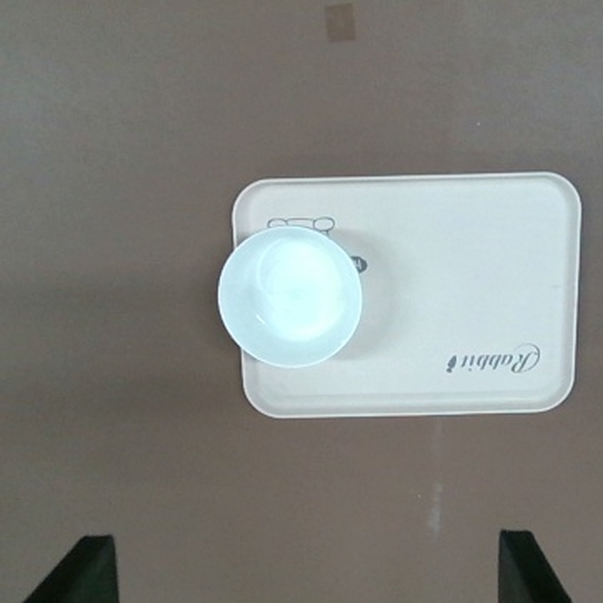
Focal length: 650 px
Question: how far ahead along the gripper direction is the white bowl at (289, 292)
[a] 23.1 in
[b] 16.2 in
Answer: [b] 16.2 in

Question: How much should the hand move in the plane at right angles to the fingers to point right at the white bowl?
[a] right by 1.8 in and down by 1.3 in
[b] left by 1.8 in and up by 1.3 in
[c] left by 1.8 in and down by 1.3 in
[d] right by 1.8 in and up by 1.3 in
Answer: [b] left by 1.8 in and up by 1.3 in

